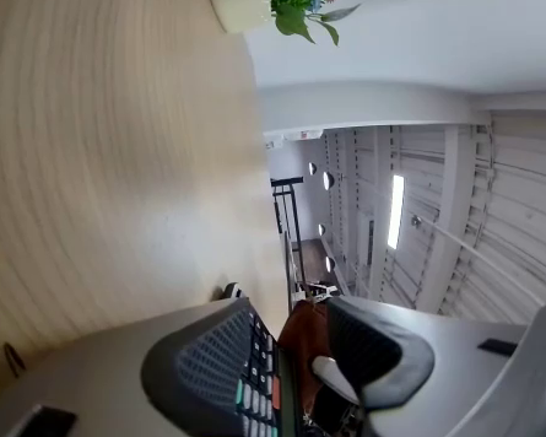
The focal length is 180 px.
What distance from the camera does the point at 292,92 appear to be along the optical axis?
1022 mm

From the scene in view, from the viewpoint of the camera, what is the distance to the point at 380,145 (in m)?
2.936

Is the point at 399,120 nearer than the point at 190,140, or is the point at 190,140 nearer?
the point at 190,140

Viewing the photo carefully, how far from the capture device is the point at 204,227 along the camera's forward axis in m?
0.137

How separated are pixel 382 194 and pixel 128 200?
3.861m

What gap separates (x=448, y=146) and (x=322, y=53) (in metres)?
1.879

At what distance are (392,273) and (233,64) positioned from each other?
4.171m

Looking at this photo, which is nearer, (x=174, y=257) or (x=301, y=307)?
(x=174, y=257)

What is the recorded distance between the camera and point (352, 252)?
4.225 metres

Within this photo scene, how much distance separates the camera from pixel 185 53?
0.109 meters

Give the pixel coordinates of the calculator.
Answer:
[261,390]

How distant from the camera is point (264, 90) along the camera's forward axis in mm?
985

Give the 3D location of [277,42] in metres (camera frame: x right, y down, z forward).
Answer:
(0.007, -0.582, 0.464)

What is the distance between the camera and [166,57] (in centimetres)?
8.5

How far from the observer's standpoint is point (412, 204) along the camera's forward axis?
256.4 centimetres

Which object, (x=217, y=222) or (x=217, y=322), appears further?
(x=217, y=222)

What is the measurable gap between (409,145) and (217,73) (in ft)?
10.666

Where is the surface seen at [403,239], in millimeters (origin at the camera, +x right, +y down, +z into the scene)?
(2313, 416, 2873)
